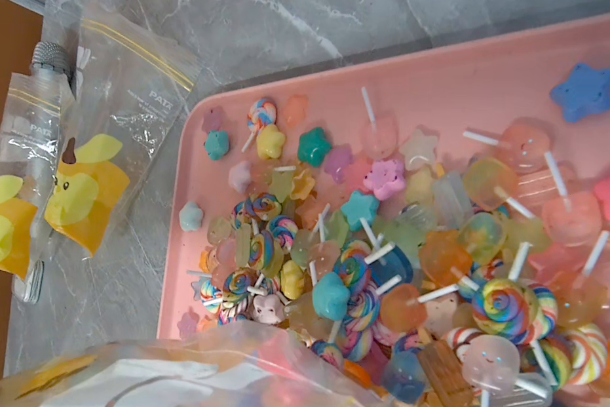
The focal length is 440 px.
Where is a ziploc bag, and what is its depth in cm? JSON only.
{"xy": [137, 75], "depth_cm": 41.0}
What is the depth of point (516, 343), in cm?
18.6
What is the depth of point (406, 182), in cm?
25.2
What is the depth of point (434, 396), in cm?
20.5
